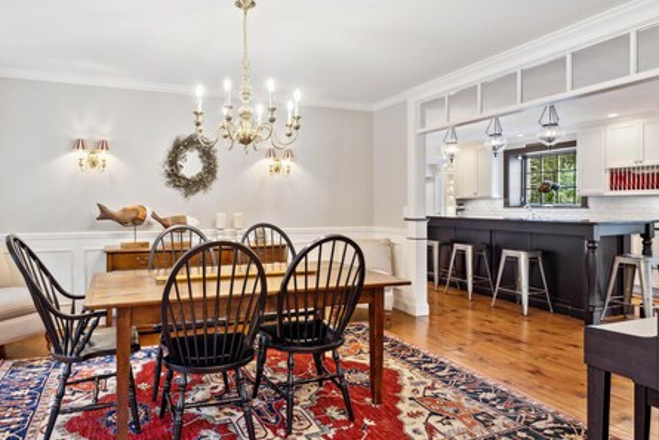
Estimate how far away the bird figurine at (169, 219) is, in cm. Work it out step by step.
Endpoints: (150, 216), (188, 220)
Real size ≈ 39.0 cm
Size in the image = sqrt((188 - 150)^2 + (220 - 216)^2) = 38 px
Focal length ≈ 440 px
Distance = focal length * real size / size in the image = 440 * 39.0 / 38 = 451.6 cm
